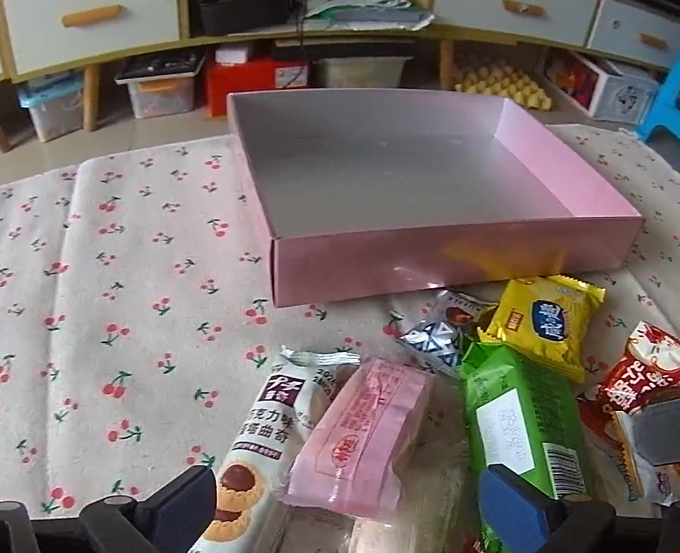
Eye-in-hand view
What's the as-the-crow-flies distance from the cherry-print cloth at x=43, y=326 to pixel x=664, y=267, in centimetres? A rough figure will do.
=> Roughly 44 centimetres
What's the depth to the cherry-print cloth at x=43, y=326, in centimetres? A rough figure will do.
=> Roughly 26 centimetres
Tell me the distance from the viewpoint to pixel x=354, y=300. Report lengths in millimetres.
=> Roughly 287 millimetres
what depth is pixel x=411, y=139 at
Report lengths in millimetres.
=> Roughly 429 millimetres
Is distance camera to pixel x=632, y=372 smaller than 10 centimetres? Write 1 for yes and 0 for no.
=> 0
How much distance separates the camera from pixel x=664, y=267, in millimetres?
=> Roughly 353 millimetres
